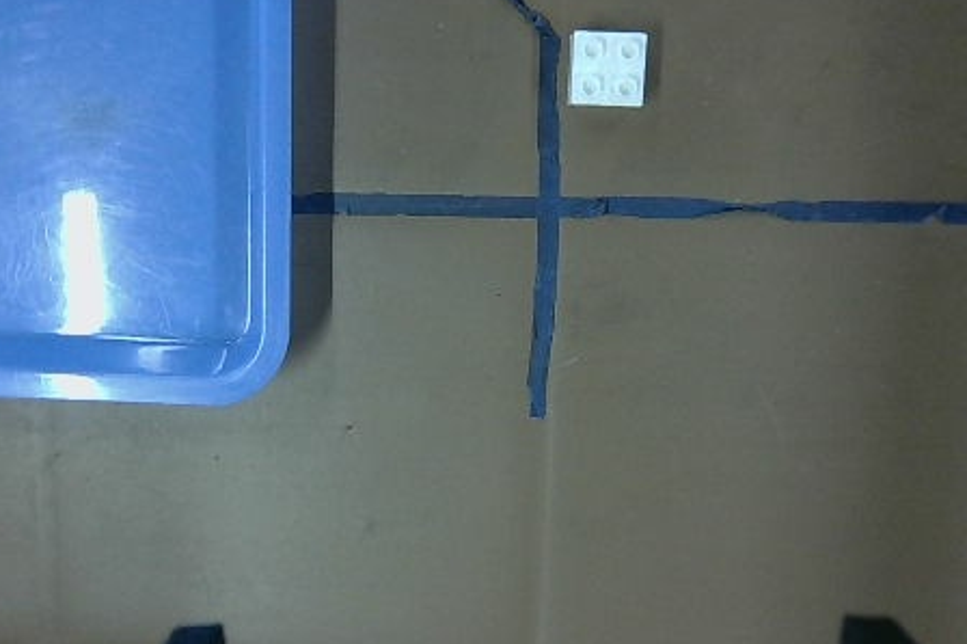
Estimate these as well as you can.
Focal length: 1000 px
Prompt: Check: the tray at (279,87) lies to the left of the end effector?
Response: yes

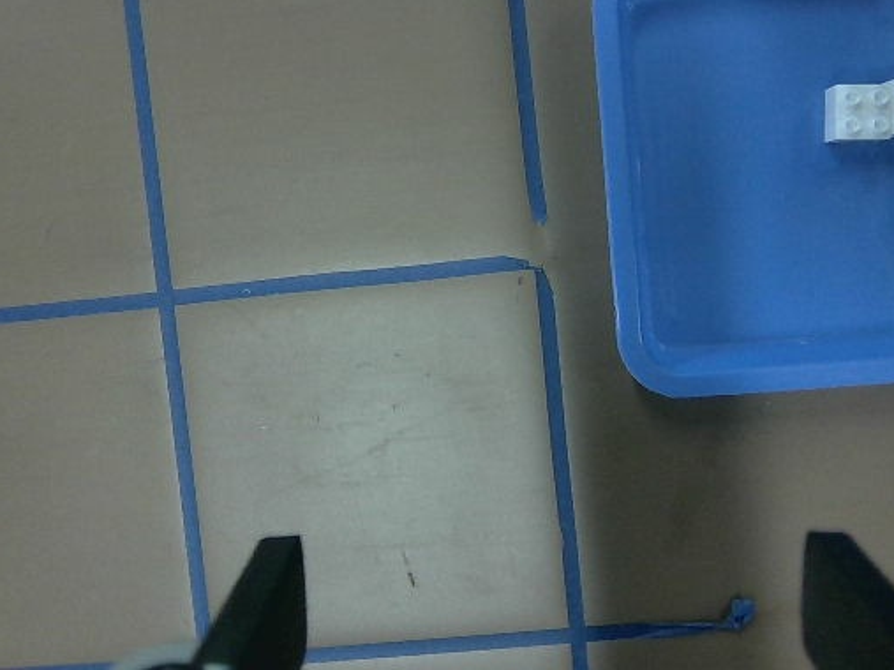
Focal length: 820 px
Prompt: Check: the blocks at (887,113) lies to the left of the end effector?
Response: no

